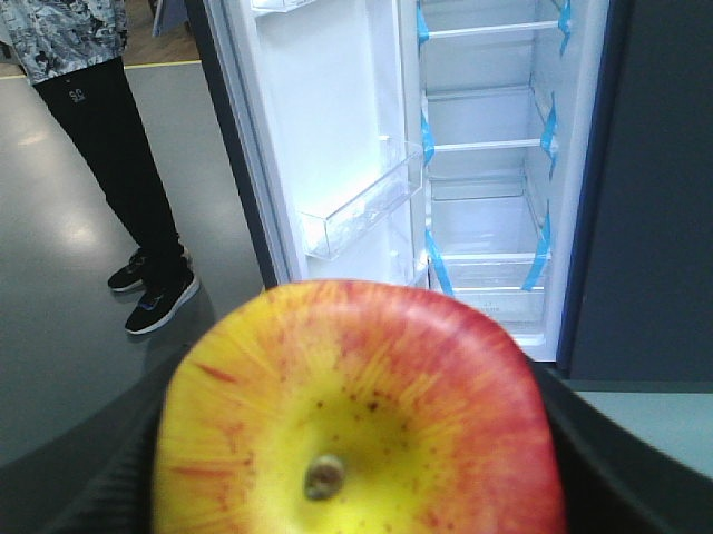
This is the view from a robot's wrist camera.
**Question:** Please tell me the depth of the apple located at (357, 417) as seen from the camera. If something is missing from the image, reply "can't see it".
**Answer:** about 0.09 metres

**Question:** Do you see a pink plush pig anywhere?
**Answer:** no

